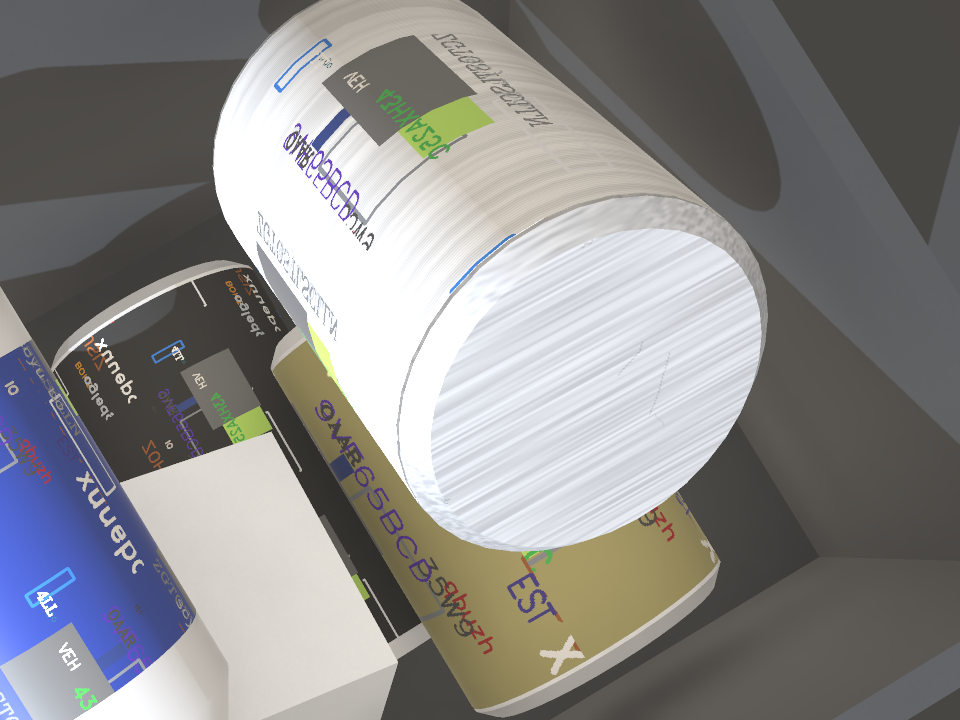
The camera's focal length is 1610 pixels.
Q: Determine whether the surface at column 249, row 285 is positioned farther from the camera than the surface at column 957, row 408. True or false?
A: True
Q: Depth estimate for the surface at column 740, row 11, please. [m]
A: 0.287 m
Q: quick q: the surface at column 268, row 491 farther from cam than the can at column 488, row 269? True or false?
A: True
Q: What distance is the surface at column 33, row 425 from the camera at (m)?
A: 0.296 m
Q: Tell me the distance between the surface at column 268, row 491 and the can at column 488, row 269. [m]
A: 0.134 m
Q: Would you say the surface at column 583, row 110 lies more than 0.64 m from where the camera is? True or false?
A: False
